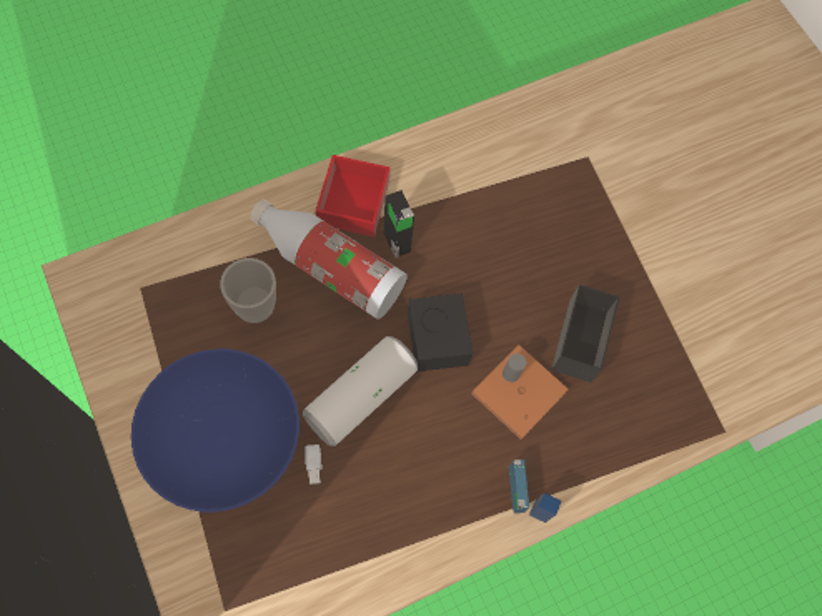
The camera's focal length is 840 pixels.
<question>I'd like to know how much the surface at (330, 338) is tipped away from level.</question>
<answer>0°.</answer>
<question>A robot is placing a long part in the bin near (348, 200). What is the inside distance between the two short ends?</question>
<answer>7.6 centimeters.</answer>
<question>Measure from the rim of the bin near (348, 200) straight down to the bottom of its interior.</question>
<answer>3.0 centimeters.</answer>
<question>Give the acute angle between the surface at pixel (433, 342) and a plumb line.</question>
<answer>88°.</answer>
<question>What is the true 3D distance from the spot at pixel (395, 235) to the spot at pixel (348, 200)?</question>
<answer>10.5 centimeters.</answer>
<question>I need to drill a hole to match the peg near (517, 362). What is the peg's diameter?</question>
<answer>2.0 centimeters.</answer>
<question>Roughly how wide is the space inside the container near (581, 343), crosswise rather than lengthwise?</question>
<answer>4.4 centimeters.</answer>
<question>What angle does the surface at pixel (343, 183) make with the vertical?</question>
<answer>90°.</answer>
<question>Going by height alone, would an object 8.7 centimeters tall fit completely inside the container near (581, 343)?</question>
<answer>No.</answer>
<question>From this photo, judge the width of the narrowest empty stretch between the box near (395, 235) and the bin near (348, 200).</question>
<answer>1.0 centimeters.</answer>
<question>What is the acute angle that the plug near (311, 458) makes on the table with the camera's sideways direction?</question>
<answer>84°.</answer>
